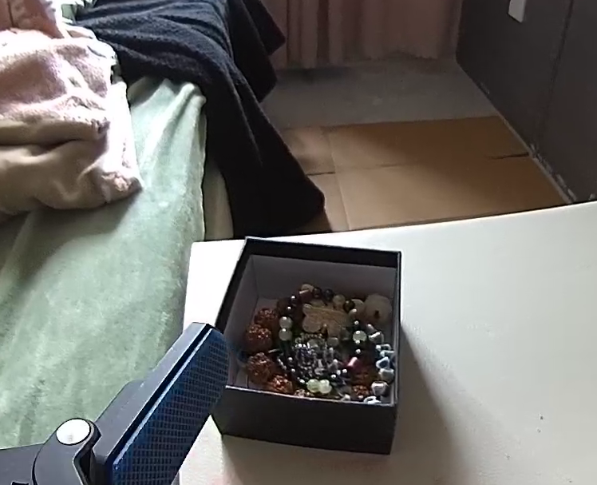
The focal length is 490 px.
What's the camera depth reading for pixel [415, 299], in cm?
About 35.5 cm.
Estimate the camera's range to pixel [468, 440]. Use cm.
About 26.7 cm.
I need to know: is pixel [49, 82] nearer the camera than pixel [388, 59] is? Yes or no?
Yes.
Camera distance of pixel [444, 190], in cm?
About 116.1 cm.
What distance separates pixel [257, 483] from the camera, in cm?
About 26.0 cm.
I want to know how far pixel [45, 319] is from the camera. Use cm.
About 35.6 cm.
